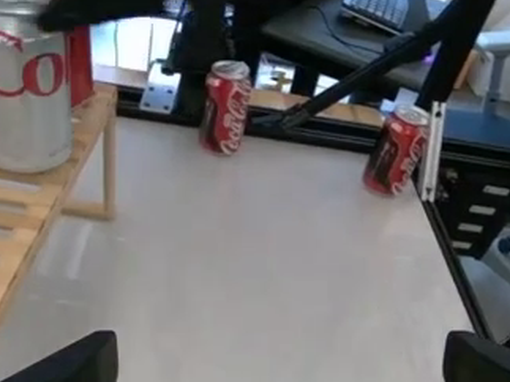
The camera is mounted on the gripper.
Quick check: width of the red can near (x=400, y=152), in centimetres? 6.3
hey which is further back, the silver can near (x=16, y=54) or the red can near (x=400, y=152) red can
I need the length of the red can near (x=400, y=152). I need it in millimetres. 128
